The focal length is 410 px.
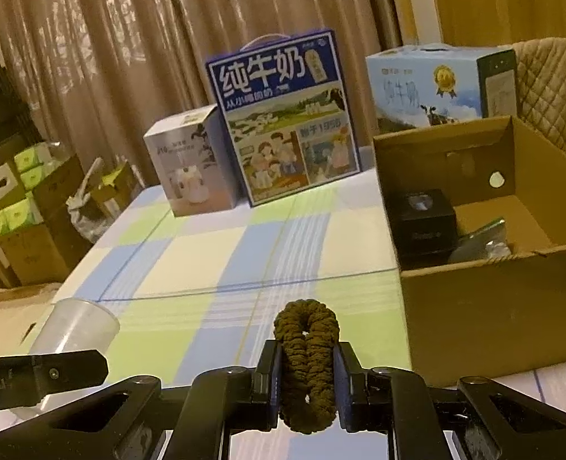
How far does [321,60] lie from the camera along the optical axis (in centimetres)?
68.0

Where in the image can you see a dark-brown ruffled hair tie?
(308,363)

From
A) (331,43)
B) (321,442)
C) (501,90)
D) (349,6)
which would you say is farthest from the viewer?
(349,6)

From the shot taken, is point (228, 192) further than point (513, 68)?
Yes

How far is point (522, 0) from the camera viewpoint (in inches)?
26.57

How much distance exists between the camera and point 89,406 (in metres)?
0.076

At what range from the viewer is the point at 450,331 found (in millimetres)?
299

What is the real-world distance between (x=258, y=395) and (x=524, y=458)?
0.198 ft

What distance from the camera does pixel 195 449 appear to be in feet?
0.206

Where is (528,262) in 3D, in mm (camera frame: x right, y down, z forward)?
(173, 21, 261)

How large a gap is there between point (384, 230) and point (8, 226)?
1267mm

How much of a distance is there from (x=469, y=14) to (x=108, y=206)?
47.91 inches

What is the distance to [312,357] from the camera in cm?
13.0

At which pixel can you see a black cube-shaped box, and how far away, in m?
[421,219], 0.461 m

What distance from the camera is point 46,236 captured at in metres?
1.282

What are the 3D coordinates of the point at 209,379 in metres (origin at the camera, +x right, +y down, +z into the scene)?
(-0.017, 0.034, 0.090)

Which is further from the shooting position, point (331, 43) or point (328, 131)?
point (328, 131)

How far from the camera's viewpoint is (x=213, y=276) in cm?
60.9

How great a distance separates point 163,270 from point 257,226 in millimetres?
173
